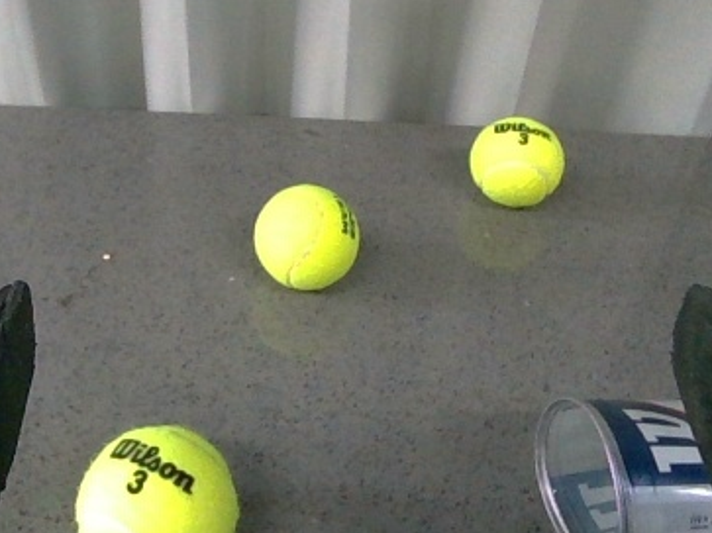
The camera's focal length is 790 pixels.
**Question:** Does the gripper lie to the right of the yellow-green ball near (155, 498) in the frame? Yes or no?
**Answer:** yes

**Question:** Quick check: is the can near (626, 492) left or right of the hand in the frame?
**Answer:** right

